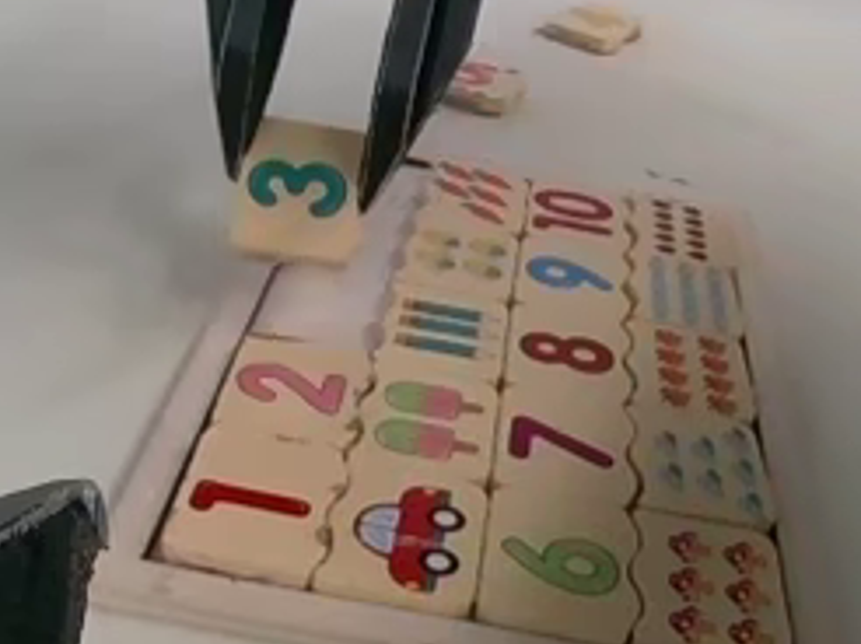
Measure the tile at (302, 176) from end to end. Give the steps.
True size ≈ 3.2 cm
Edge pixels: (292, 262), (309, 123)
Apparent size = √((309 − 292)² + (262 − 123)²) = 140 px
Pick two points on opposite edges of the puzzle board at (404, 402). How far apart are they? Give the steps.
True size ≈ 12.9 cm
Edge pixels: (186, 362), (802, 476)
Apparent size = √((802 − 186)² + (476 − 362)²) = 626 px
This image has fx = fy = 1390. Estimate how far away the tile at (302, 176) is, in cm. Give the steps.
Depth = focal length × true size / apparent size = 1390 × 3.2 / 140 = 31.8 cm
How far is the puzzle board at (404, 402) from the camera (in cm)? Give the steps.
Depth = focal length × true size / apparent size = 1390 × 12.9 / 626 = 28.6 cm
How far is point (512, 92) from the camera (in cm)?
43.5
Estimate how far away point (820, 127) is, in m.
0.469
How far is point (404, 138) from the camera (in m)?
0.315
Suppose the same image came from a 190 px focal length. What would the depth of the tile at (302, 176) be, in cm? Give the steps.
Depth = focal length × true size / apparent size = 190 × 3.2 / 140 = 4.3 cm
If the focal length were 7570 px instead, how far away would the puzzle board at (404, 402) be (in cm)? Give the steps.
Depth = focal length × true size / apparent size = 7570 × 12.9 / 626 = 156.0 cm
